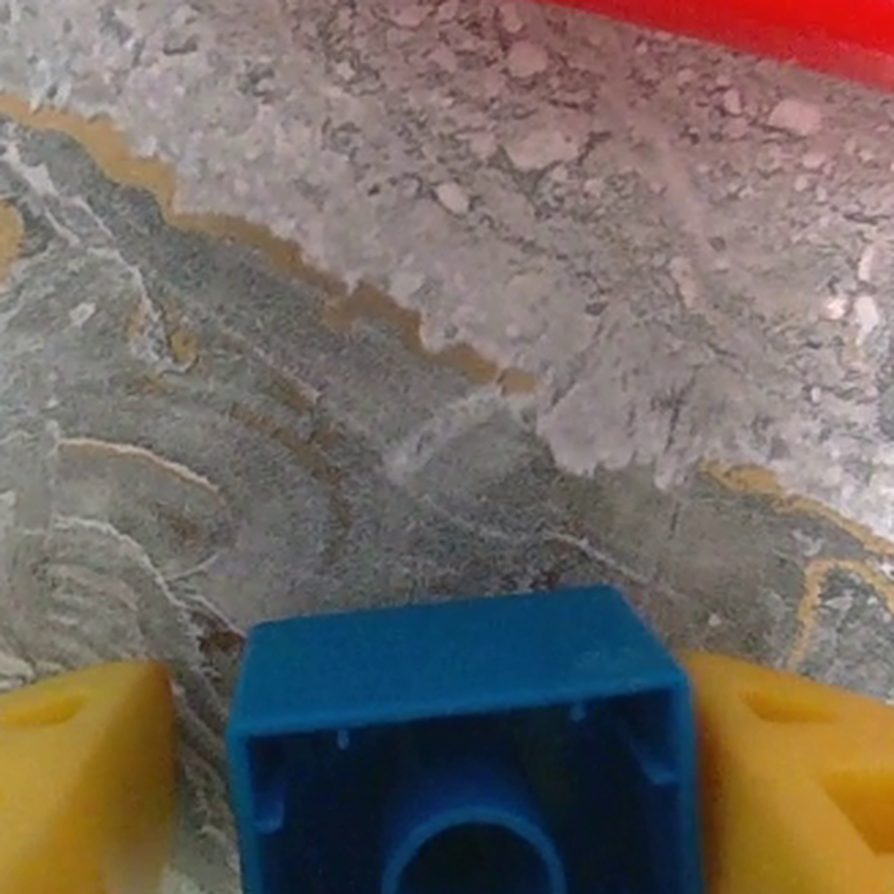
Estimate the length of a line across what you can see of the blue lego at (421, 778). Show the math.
Real size ≈ 3.3 cm
Endpoints: (230, 778), (696, 778)
Size in pixels = 696 − 230 = 466 px
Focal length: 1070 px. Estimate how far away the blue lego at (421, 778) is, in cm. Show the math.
Distance = focal length × real size ÷ size in pixels = 1070 × 3.3 ÷ 466 = 7.6 cm
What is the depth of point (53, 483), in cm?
9.2
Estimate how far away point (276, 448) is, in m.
0.093
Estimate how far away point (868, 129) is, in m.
0.095
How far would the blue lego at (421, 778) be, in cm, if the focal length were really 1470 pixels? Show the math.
Distance = focal length × real size ÷ size in pixels = 1470 × 3.3 ÷ 466 = 10.4 cm
